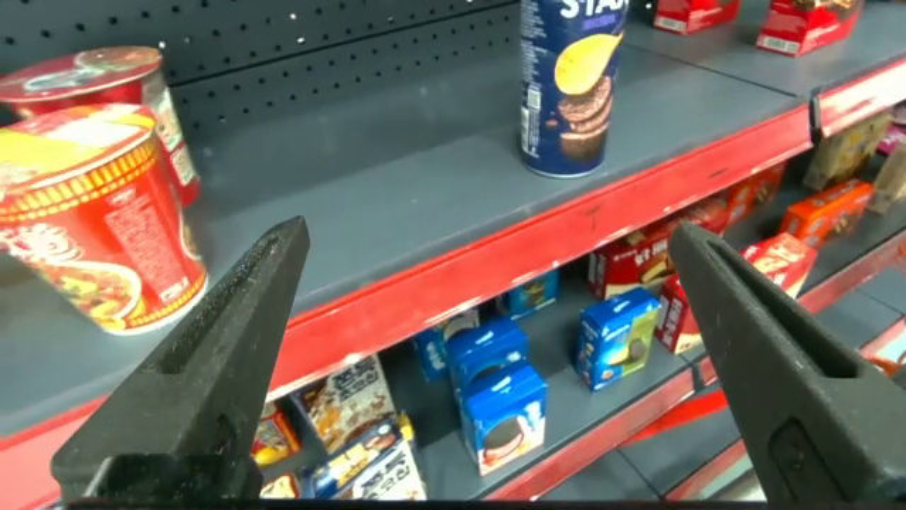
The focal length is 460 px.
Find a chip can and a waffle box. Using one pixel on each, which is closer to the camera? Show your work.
Chip can: pixel (571, 27), depth ~ 28.3 cm
Waffle box: pixel (617, 319), depth ~ 59.3 cm
Compare the depths: 28.3 < 59.3
Answer: chip can
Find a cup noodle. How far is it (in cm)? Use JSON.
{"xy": [782, 257], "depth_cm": 66.7}
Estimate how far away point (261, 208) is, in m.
0.34
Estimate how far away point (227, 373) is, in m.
0.08
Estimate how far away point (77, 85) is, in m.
0.28
